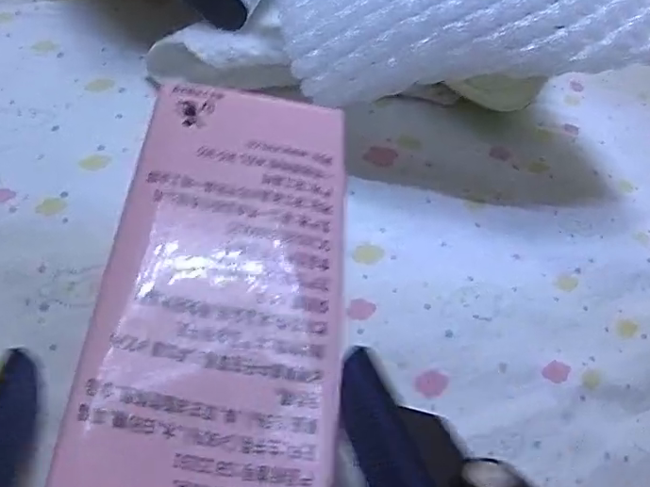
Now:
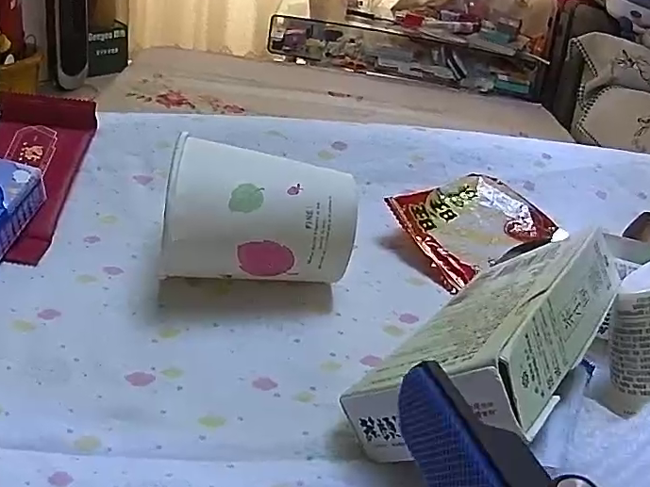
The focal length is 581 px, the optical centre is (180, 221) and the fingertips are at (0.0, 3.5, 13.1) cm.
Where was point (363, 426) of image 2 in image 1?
out of view
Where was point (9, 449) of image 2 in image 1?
out of view
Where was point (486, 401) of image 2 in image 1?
out of view
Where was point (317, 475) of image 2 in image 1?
[35, 7]
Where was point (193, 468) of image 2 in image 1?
out of view
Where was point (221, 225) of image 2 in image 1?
out of view
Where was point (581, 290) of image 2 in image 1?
out of view
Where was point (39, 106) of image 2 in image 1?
out of view
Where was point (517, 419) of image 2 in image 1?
out of view
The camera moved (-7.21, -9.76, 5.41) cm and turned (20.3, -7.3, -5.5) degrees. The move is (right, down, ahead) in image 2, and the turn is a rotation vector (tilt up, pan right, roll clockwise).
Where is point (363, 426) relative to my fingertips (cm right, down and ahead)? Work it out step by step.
Match in image 1: out of view, so can't triangulate
Estimated depth: about 18.7 cm
Right of the camera: about 6.4 cm
Down from the camera: about 7.2 cm
Offset = (right, down, depth) - fingertips = (6.4, 7.2, 18.7) - (0.0, 3.5, 13.1) = (6.4, 3.7, 5.6) cm
Is that point where the fingertips would close? no
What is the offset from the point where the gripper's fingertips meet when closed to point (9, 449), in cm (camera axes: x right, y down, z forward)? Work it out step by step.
Match in image 1: out of view, so can't triangulate
Estimated depth: about 19.3 cm
Right of the camera: about -6.2 cm
Down from the camera: about 8.3 cm
Offset = (right, down, depth) - fingertips = (-6.2, 8.3, 19.3) - (0.0, 3.5, 13.1) = (-6.2, 4.8, 6.2) cm
Is that point where the fingertips would close? no
